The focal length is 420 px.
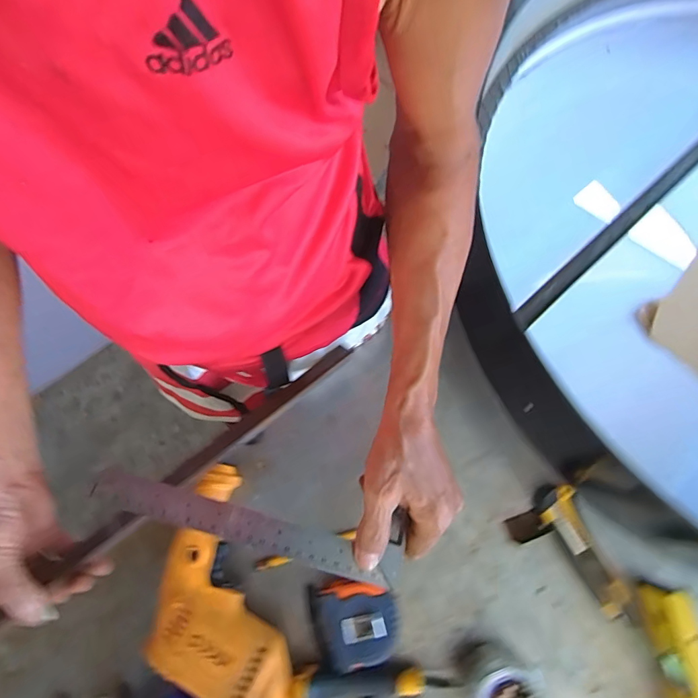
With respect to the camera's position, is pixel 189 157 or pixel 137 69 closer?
pixel 137 69

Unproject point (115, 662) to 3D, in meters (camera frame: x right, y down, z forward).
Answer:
(-0.255, 0.343, 0.461)

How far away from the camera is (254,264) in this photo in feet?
1.00

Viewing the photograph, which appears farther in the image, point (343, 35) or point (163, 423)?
point (163, 423)

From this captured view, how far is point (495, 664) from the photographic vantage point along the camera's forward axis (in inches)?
15.81

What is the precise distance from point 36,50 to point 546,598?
59.5 cm

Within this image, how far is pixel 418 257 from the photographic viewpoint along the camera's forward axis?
0.35 metres

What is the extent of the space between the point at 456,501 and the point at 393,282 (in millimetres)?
189

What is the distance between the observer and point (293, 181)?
0.26 meters

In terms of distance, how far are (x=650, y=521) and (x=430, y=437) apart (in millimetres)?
351

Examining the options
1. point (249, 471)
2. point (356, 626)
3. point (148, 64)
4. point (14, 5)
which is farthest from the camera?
point (249, 471)

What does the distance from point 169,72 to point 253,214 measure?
0.11 metres

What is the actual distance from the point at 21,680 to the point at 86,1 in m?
0.64

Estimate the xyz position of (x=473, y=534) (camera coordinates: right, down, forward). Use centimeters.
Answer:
(14.5, 21.6, 49.1)

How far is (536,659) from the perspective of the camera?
0.46 meters

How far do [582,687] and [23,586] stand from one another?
1.818 feet

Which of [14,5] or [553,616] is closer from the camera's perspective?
[14,5]

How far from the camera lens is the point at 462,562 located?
482mm

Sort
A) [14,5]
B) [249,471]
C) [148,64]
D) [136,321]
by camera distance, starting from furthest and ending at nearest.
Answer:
[249,471] > [136,321] > [148,64] > [14,5]

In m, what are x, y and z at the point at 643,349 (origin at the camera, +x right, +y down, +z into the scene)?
(0.388, 0.000, 0.554)

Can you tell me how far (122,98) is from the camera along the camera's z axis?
166 millimetres

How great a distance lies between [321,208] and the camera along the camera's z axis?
291 millimetres

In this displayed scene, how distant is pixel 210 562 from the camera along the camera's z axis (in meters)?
0.45
